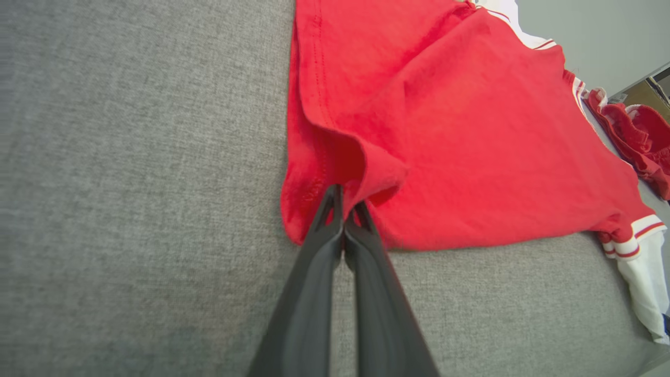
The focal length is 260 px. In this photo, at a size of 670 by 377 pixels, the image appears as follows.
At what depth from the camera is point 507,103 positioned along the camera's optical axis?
0.708ft

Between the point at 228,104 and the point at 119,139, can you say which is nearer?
the point at 119,139

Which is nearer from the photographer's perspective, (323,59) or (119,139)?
(119,139)

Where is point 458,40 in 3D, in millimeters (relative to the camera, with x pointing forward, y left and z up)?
(204, -101, 117)

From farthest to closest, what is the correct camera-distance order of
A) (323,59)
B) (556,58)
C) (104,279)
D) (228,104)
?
1. (556,58)
2. (323,59)
3. (228,104)
4. (104,279)

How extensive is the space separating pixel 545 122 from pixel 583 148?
0.204 ft

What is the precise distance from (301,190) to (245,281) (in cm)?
4.0

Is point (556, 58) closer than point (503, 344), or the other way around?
point (503, 344)

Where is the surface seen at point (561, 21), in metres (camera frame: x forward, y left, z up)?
(0.627, -0.594, 0.424)

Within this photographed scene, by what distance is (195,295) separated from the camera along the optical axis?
0.272ft

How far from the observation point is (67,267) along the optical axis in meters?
0.072

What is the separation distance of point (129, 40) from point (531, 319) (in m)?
0.243

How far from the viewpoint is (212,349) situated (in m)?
0.080

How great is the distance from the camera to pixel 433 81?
179 millimetres

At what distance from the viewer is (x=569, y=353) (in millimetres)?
149

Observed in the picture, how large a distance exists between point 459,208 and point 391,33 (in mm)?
132

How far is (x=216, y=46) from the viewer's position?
118 millimetres

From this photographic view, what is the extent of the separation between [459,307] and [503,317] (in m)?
0.033

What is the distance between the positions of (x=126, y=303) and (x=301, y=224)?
6.0 cm

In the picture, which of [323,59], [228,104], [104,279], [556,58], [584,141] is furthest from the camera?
[556,58]

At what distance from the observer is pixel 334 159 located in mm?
118

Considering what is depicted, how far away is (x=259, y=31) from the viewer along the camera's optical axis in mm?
133

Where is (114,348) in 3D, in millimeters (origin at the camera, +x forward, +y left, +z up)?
(71, 63, -48)
